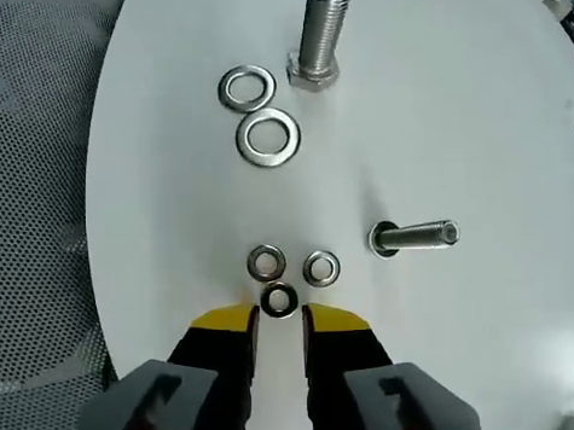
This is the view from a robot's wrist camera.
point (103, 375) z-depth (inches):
5
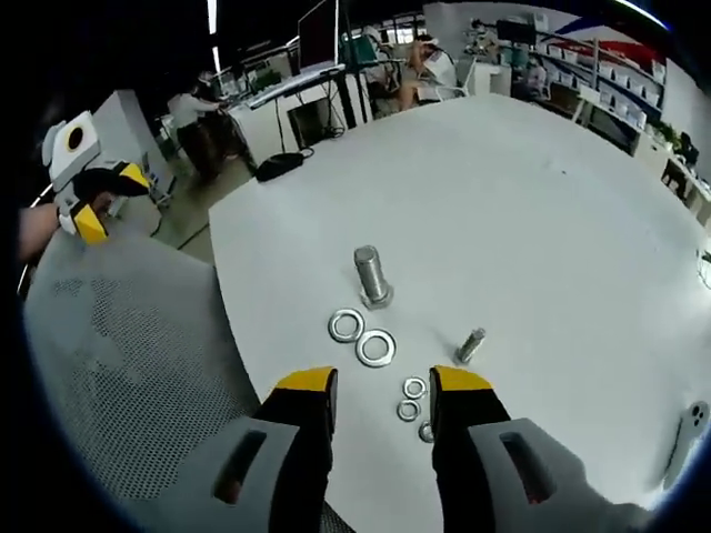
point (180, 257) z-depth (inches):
10
